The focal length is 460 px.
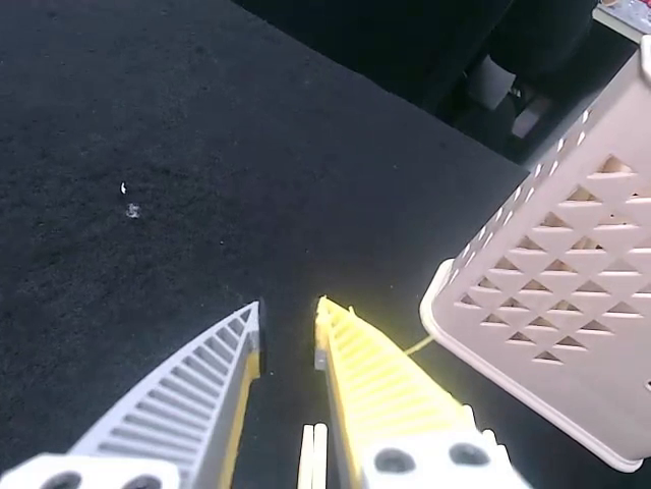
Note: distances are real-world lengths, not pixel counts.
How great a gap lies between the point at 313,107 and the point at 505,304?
0.716ft

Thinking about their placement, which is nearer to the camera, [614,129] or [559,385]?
[614,129]

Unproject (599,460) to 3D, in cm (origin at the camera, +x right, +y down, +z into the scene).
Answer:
(15.1, 11.7, 24.5)

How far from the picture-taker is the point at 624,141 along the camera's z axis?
0.17m

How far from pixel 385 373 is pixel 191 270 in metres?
0.15

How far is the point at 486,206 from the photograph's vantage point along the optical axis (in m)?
0.36

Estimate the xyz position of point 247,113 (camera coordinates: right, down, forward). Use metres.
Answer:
(-0.048, -0.091, 0.334)

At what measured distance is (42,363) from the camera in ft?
0.60

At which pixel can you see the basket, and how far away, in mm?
(570, 295), 206 mm

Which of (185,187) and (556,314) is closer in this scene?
(556,314)

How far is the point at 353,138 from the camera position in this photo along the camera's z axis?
1.181ft

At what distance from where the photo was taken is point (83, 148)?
10.26 inches

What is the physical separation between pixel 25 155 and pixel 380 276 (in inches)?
8.08

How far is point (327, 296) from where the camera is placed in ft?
0.83

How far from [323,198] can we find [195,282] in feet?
0.36

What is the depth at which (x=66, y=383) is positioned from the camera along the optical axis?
0.596 ft

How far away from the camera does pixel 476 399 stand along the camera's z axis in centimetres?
24.3

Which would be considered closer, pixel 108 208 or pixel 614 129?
pixel 614 129
